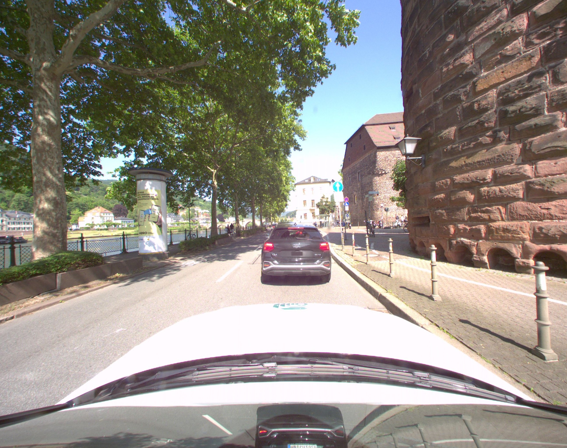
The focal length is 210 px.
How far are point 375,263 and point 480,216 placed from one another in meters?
2.77

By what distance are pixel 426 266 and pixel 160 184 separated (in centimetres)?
1129

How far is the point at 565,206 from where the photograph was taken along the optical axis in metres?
4.06

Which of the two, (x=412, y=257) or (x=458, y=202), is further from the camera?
(x=412, y=257)

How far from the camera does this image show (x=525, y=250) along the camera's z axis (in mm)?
4475

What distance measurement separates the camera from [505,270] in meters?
4.87

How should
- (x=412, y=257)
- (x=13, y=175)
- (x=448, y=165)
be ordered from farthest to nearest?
(x=13, y=175) > (x=412, y=257) > (x=448, y=165)

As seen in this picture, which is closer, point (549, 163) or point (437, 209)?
point (549, 163)

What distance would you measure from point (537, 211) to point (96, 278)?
11167mm

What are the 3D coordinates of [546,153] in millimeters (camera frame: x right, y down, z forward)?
(5134, -1353, 4212)

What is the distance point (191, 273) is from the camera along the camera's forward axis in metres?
7.04

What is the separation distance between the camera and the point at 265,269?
5.01 meters

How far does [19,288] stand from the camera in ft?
14.9

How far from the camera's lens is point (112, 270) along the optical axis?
6.93m

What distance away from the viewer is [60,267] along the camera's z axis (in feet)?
17.8

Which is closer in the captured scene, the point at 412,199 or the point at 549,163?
the point at 549,163

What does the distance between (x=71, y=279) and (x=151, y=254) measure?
4446 millimetres

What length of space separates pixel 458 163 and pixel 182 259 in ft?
37.3

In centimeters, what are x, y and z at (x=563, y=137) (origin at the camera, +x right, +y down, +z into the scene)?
(525, -160, 403)

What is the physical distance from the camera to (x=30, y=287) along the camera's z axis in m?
4.77

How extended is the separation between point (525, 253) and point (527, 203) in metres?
1.04

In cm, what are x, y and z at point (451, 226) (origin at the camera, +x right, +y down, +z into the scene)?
(444, 10, 574)

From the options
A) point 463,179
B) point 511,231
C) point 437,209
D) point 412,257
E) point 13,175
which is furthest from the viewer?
point 13,175
